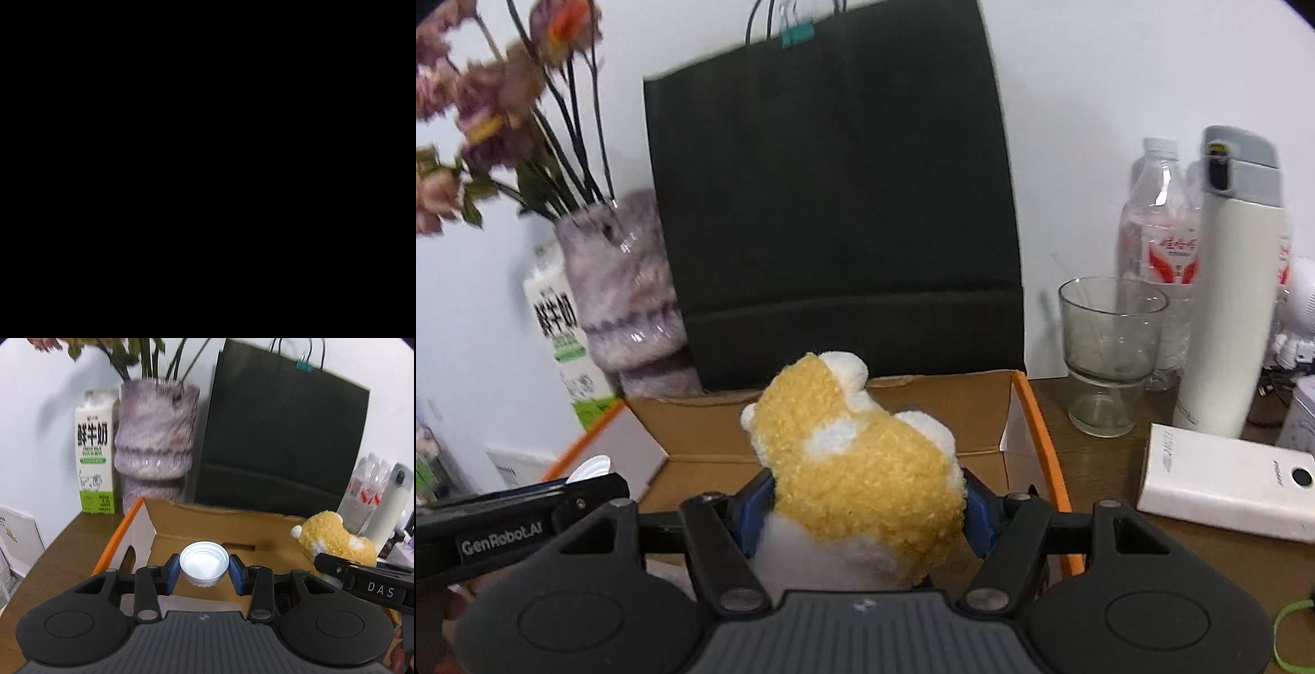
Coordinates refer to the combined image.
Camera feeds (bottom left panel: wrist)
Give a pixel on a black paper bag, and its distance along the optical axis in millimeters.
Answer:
[282, 441], 259 millimeters

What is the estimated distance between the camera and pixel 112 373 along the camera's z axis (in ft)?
0.977

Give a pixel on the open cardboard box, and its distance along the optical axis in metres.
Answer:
[233,519], 0.295 metres

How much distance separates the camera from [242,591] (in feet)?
0.338

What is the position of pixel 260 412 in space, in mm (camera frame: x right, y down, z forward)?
(79, -141, 243)

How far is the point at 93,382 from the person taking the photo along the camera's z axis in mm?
305

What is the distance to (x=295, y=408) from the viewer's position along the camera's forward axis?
9.24 inches

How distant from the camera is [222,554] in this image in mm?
138

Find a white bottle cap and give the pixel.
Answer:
[204,562]

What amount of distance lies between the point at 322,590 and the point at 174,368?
0.282 meters

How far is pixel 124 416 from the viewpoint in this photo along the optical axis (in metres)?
0.238

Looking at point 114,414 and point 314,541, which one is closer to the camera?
point 314,541

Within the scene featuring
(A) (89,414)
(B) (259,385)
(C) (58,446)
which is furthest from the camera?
(C) (58,446)

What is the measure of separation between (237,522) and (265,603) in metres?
0.234

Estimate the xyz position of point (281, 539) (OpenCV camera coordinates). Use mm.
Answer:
(132, 49, 314)

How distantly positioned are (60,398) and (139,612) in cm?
52.2

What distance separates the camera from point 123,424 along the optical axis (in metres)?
0.244

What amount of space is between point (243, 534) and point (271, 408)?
7.88 inches

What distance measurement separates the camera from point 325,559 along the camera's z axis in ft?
0.470

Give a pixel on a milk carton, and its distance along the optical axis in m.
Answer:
[95, 452], 0.281 m

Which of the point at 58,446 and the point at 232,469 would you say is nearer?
the point at 232,469
